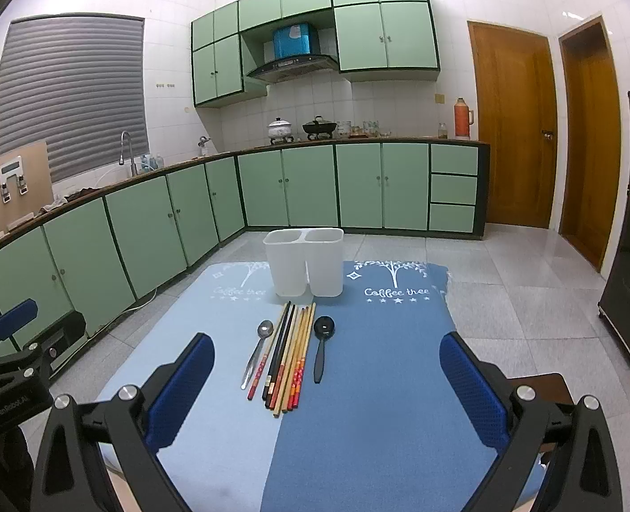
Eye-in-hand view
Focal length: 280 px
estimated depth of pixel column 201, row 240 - 2.0 metres
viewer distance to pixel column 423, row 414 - 0.3 metres
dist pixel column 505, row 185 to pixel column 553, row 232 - 0.7 metres
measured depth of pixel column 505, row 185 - 2.1 metres
